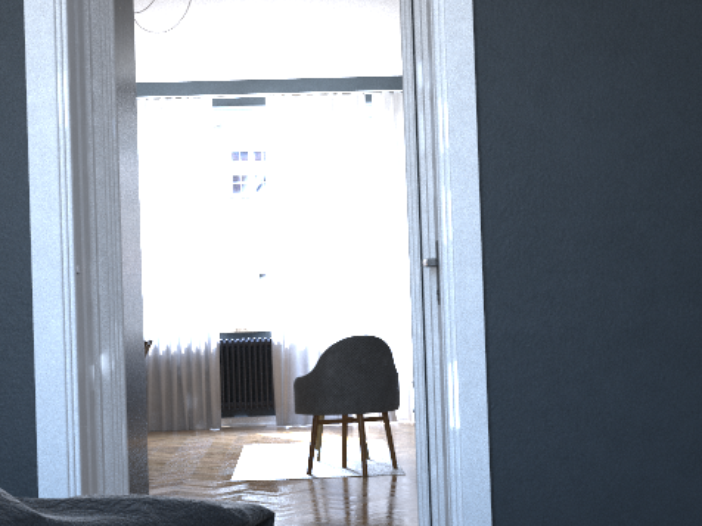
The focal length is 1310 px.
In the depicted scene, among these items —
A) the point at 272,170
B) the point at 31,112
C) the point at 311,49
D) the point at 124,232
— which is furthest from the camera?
the point at 272,170

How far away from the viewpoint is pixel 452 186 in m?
3.45

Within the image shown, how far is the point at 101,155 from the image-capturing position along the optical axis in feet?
14.3

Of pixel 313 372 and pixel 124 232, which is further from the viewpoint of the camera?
pixel 313 372

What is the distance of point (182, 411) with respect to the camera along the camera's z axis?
428 inches

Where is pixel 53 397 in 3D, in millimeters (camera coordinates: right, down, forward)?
(-769, 348, 3382)

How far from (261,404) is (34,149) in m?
7.65

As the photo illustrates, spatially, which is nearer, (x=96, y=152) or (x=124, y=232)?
(x=96, y=152)

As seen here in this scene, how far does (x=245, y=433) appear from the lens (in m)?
10.3

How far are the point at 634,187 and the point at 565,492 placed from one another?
2.74ft

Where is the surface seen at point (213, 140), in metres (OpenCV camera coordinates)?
(-1.15, -1.02, 10.97)

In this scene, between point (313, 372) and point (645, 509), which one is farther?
point (313, 372)

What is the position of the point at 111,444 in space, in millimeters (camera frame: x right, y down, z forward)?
(-791, 599, 4313)

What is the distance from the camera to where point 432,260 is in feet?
13.5

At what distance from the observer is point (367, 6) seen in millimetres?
8854

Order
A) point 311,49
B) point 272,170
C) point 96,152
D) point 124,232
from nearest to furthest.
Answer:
point 96,152, point 124,232, point 311,49, point 272,170

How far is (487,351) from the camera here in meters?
3.47

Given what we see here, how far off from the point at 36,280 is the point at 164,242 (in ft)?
24.8

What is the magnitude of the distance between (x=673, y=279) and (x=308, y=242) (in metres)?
7.52

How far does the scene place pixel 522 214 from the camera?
3.48 meters

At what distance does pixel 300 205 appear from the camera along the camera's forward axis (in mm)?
10934

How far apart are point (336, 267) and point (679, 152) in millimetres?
7473

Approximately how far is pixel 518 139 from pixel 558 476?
0.90m
